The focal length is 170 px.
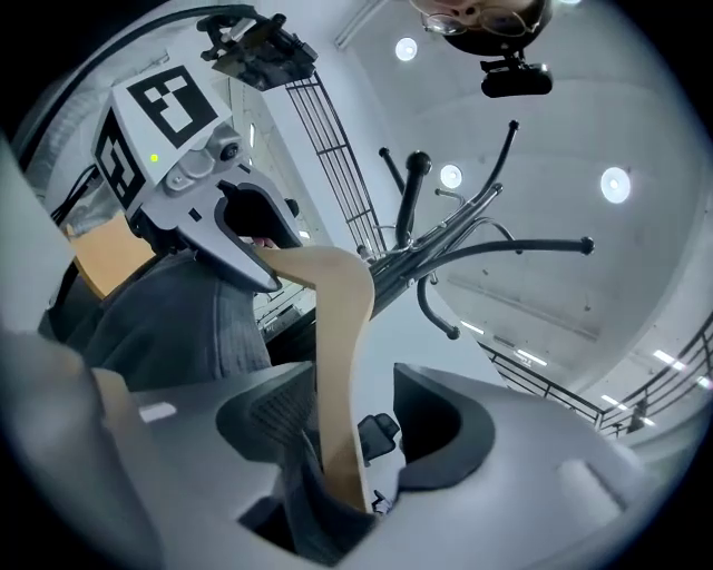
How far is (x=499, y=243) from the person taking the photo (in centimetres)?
16.9

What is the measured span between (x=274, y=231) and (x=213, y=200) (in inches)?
2.72

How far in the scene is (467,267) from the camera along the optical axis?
4659 mm

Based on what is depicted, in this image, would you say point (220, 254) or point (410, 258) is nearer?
point (220, 254)

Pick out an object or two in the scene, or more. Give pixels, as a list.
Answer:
- hanger (341,357)

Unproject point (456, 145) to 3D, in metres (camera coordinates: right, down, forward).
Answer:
(2.276, -3.074, 2.807)

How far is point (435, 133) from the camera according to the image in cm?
286.1

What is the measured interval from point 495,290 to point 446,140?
4.285 metres

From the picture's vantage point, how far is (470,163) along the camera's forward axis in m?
2.883

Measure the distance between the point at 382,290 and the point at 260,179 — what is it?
0.183 metres

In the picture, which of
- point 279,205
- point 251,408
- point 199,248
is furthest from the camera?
point 279,205

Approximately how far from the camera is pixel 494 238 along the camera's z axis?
3537 mm

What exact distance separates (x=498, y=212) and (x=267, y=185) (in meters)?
4.789

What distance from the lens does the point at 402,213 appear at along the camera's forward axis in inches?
6.08

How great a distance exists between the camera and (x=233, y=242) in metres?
0.112

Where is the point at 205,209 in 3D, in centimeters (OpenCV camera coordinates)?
(-11.2, -5.5, 9.7)

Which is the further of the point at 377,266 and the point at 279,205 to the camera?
the point at 377,266

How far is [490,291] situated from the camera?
4.373 meters
